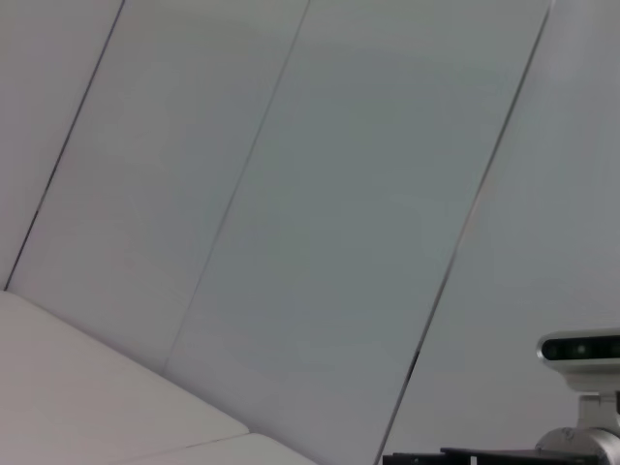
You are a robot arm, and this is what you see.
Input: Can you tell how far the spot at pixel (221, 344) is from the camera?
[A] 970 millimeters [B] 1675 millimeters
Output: A
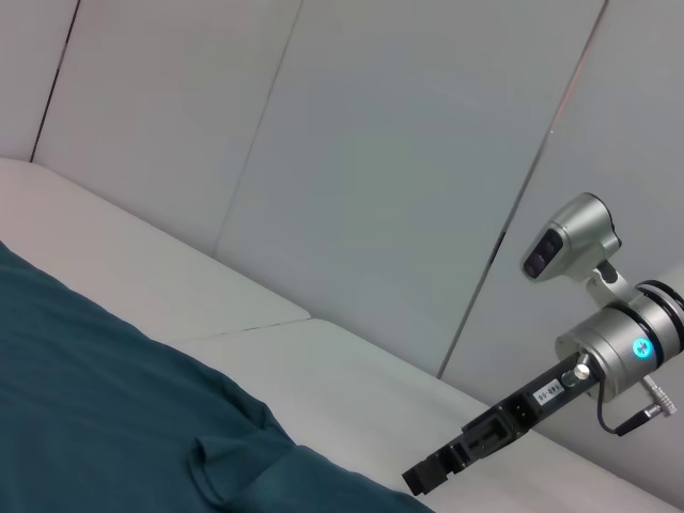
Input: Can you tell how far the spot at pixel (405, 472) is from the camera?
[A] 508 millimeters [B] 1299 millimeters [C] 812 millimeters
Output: A
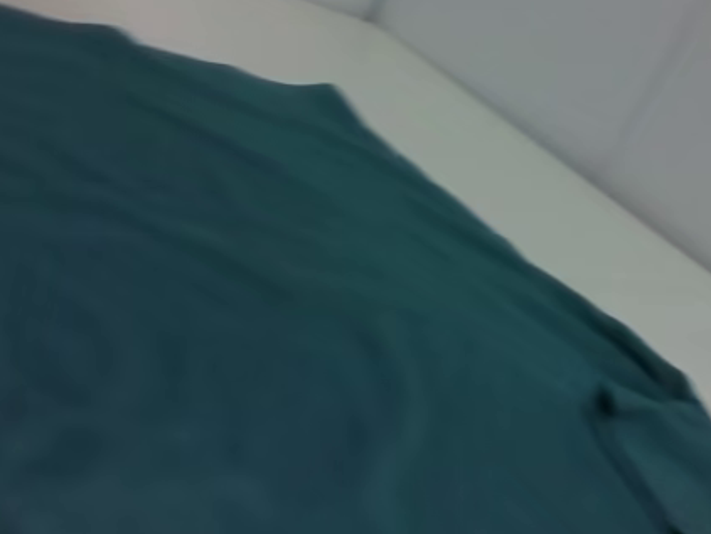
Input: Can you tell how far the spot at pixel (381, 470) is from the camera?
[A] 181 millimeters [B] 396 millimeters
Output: B
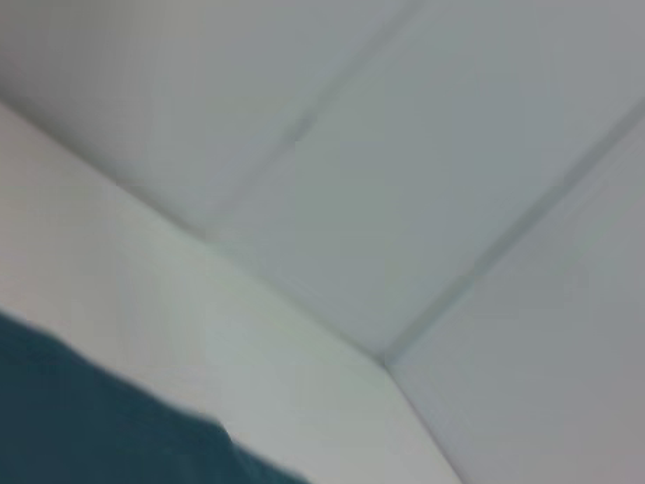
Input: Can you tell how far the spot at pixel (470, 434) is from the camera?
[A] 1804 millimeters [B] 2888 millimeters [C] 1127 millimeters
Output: C
